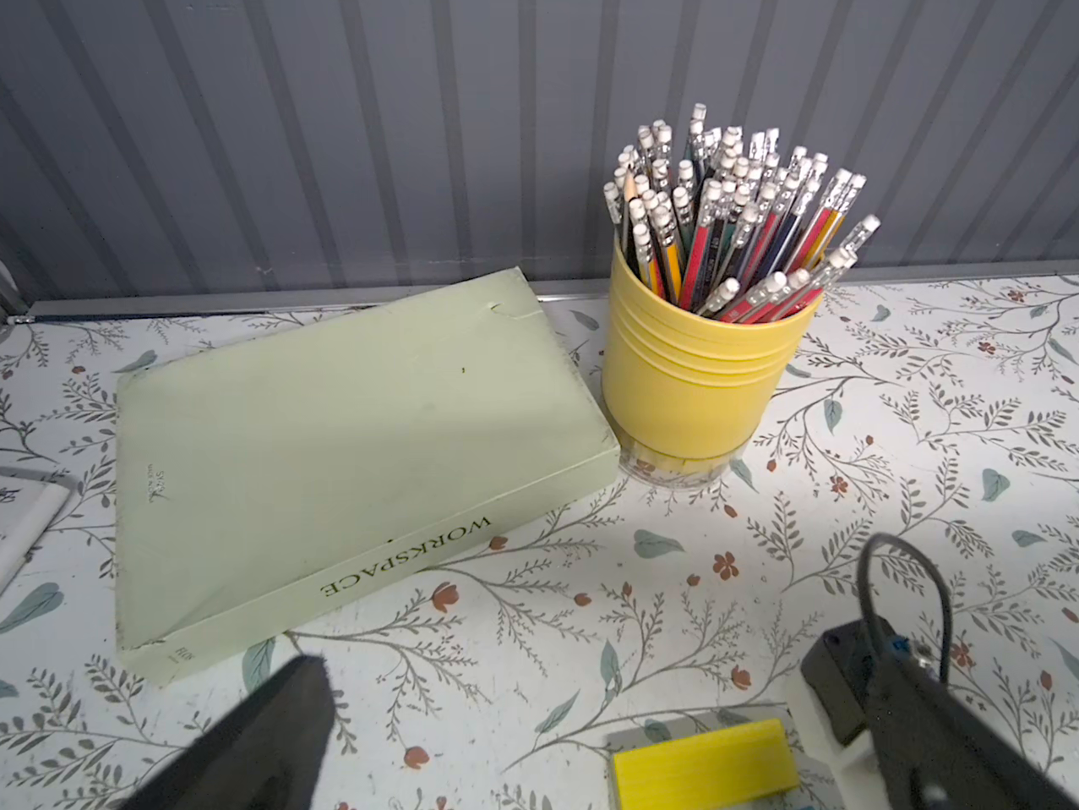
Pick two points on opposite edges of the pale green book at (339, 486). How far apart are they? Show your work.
Real size ≈ 17.9 cm
Endpoints: (272, 332), (384, 586)
Size in the image = √((384 - 272)² + (586 - 332)²) = 278 px
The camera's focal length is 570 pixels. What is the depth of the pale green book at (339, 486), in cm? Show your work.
Distance from the camera = focal length · real size / size in the image = 570 · 17.9 / 278 = 36.7 cm
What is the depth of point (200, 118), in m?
0.398
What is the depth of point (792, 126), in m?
0.471
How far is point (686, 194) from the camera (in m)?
0.274
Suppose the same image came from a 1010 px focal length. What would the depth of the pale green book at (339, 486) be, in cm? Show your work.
Distance from the camera = focal length · real size / size in the image = 1010 · 17.9 / 278 = 65.0 cm
